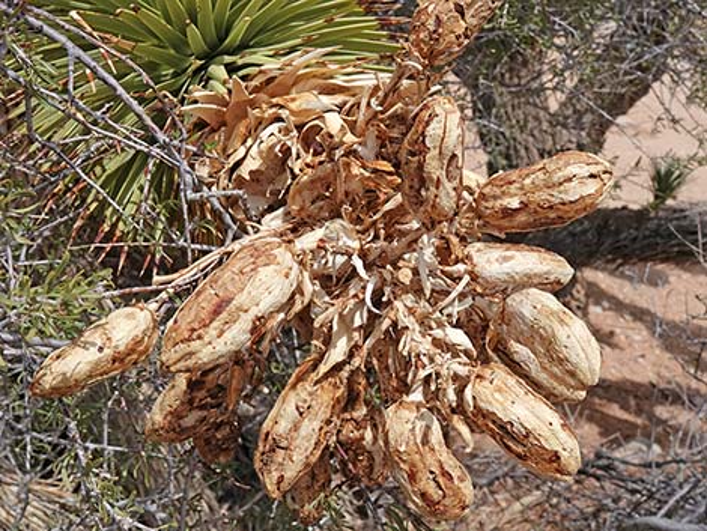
Tell me the distance from the viewpoint to the dried seed pod at pixel (298, 427). [cm]

74.4 cm

Is the distance from the camera to pixel (166, 15) greater than the distance to pixel (360, 430)?

Yes

Estimate depth: pixel (321, 406). [cm]

75.3 cm

